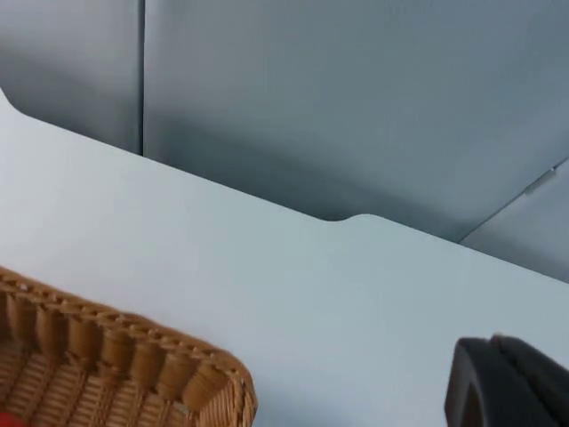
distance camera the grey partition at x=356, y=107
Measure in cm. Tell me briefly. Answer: The depth of the grey partition at x=356, y=107 is 51.2 cm.
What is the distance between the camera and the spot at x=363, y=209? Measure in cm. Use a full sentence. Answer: The estimated depth of the spot at x=363, y=209 from the camera is 65.1 cm.
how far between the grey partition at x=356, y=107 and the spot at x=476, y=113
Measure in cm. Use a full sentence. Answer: The real-world distance between the grey partition at x=356, y=107 and the spot at x=476, y=113 is approximately 10.8 cm.
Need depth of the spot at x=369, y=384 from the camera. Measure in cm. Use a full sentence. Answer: The camera sees the spot at x=369, y=384 at a depth of 52.0 cm.
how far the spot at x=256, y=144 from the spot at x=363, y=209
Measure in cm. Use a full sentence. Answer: The straight-line distance between the spot at x=256, y=144 and the spot at x=363, y=209 is 15.5 cm.
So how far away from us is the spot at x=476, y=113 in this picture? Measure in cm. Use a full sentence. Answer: The spot at x=476, y=113 appears at a camera distance of 48.5 cm.
